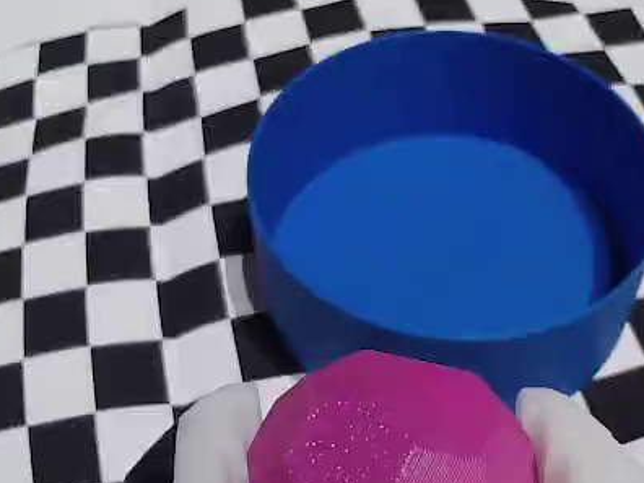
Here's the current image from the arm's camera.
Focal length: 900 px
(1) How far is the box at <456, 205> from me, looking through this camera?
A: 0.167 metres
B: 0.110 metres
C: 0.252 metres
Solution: C: 0.252 metres
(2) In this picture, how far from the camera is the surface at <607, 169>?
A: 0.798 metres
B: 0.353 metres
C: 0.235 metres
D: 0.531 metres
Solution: C: 0.235 metres
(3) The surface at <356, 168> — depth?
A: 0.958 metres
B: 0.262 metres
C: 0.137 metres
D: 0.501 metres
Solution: B: 0.262 metres
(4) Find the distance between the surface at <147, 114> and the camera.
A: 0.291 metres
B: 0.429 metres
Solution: A: 0.291 metres
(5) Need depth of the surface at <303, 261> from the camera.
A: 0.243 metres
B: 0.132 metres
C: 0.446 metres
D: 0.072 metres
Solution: A: 0.243 metres
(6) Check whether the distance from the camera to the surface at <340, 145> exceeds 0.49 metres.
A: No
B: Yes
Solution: A: No
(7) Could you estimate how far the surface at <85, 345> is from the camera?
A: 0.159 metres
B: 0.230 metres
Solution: B: 0.230 metres
